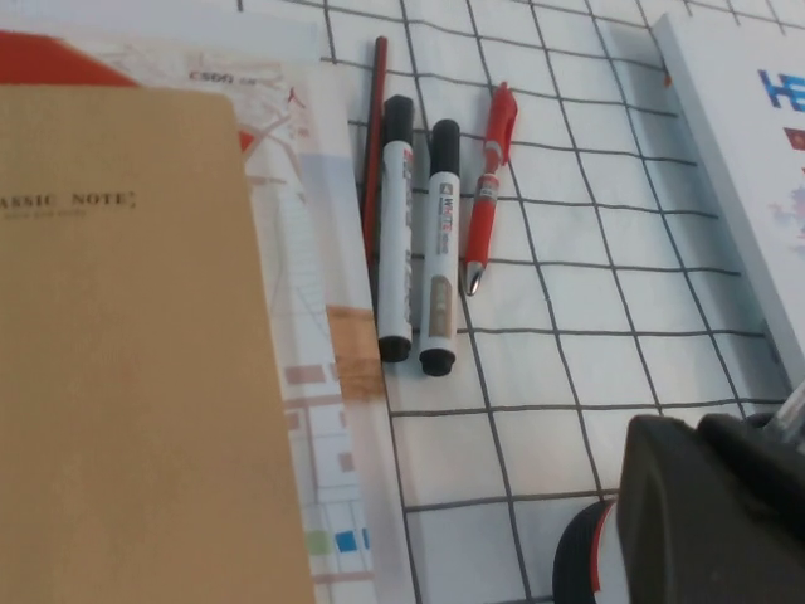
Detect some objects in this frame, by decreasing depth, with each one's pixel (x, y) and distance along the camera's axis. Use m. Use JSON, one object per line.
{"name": "red pen", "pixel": [503, 111], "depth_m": 0.420}
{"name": "red pencil", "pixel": [374, 140], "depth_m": 0.381}
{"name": "paper map", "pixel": [271, 103], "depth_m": 0.343}
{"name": "whiteboard marker", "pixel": [394, 283], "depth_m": 0.335}
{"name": "whiteboard marker", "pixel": [439, 311], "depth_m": 0.335}
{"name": "brown notebook", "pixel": [145, 457], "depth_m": 0.242}

